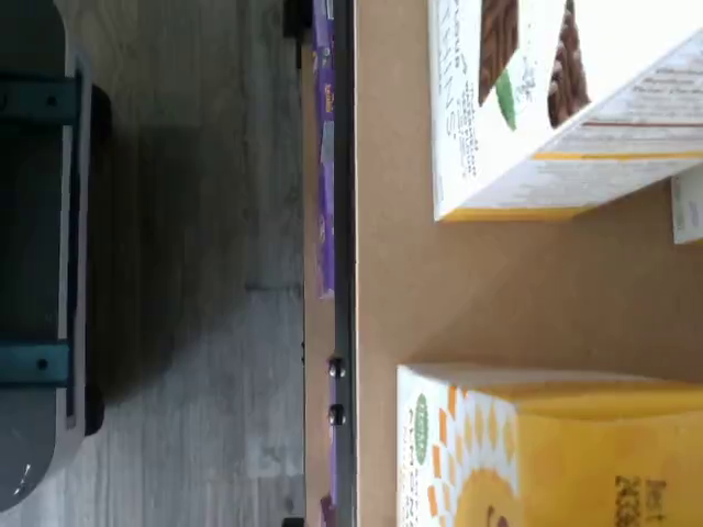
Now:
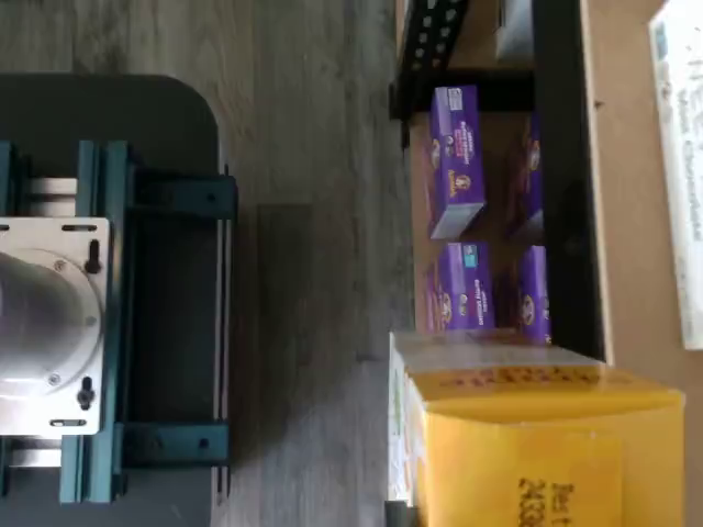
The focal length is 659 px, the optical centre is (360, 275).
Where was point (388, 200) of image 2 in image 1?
[281, 124]
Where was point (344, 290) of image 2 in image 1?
[233, 218]
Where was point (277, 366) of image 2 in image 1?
[161, 295]
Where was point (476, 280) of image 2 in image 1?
hidden
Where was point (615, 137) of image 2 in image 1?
out of view
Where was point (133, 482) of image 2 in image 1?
out of view
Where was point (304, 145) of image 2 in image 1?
[192, 63]
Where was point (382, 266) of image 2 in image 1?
[274, 193]
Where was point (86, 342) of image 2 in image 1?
out of view
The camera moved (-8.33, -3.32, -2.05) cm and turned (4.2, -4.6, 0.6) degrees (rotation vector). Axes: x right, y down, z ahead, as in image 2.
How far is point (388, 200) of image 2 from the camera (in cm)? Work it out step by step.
Match in image 1: (281, 124)
Lens distortion: small
Without the rotation = (281, 124) rotated by (-4.2, 4.6, -0.6) degrees = (334, 175)
Shift in x = 334 - 388 = -54 px
Pixels from centre = 334 - 360 = -26 px
Depth = (focal length · move right - pixels from centre · move ahead) / shift = (659 · (-8.33) - (-26) · (-2.05)) / (-54) = (-5489.47 - 53.3) / (-54) = -5542.77 / (-54) = 102.6 cm
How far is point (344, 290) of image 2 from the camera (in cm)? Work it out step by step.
Match in image 1: (233, 218)
Lens distortion: small
Without the rotation = (233, 218) rotated by (-4.2, 4.6, -0.6) degrees = (287, 268)
Shift in x = 287 - 344 = -57 px
Pixels from centre = 287 - 360 = -73 px
Depth = (focal length · move right - pixels from centre · move ahead) / shift = (659 · (-8.33) - (-73) · (-2.05)) / (-57) = (-5489.47 - 149.65) / (-57) = -5639.12 / (-57) = 98.9 cm
